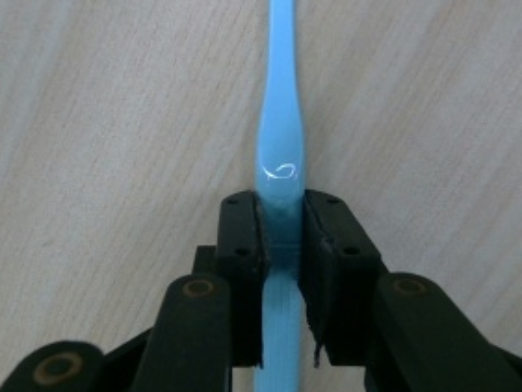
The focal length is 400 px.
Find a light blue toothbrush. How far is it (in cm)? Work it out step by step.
Location: (281, 149)
Opposite edges: (256, 194), (301, 195)
Size in pixels = sqrt((301 - 256)^2 + (195 - 194)^2) = 45 px
True size: about 1.0 cm
Distance from the camera = focal length * true size / size in pixels = 400 * 1.0 / 45 = 8.9 cm
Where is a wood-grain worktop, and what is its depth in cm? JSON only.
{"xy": [41, 158], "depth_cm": 10.9}
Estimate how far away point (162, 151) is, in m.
0.108
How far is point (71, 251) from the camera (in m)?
0.114
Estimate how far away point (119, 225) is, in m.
0.113
